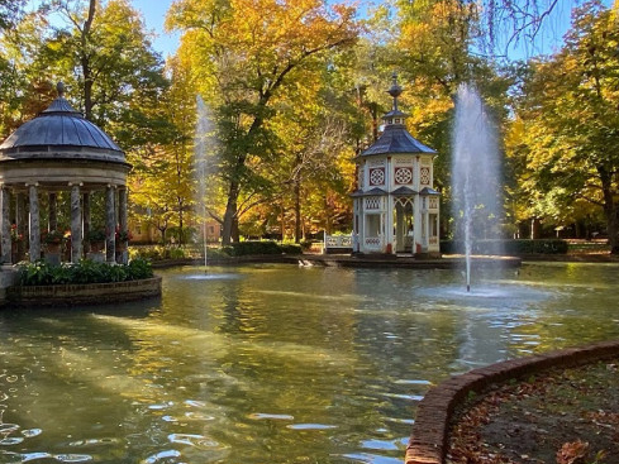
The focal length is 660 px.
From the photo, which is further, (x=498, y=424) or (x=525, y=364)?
(x=525, y=364)

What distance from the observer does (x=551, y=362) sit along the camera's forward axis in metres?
8.14

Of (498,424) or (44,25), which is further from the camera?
(44,25)

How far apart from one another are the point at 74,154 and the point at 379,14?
24.8 meters

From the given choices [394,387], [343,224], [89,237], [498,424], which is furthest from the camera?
[343,224]

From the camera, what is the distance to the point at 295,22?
31826 millimetres

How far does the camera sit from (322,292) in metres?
18.4

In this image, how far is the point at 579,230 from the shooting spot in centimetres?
4821

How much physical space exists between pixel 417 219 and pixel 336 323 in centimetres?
1909

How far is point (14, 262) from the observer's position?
56.0ft

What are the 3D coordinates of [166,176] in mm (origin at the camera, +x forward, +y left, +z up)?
(33925, 7669, 2926)

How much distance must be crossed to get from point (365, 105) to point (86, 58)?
1926 cm

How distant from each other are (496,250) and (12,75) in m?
25.1

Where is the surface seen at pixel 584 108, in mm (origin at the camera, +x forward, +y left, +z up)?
(29108, -10551, 4947)

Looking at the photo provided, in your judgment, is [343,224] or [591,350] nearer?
[591,350]

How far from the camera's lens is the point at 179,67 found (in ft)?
112

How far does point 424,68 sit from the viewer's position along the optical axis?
3747 centimetres

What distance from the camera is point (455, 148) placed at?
125 feet

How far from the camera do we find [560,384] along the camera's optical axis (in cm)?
742

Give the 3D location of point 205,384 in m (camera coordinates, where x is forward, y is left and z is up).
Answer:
(7.30, 1.20, -1.72)

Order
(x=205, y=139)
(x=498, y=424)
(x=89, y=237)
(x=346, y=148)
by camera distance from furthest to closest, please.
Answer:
(x=346, y=148) → (x=205, y=139) → (x=89, y=237) → (x=498, y=424)

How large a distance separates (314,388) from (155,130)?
2329 cm

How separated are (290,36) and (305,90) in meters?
3.85
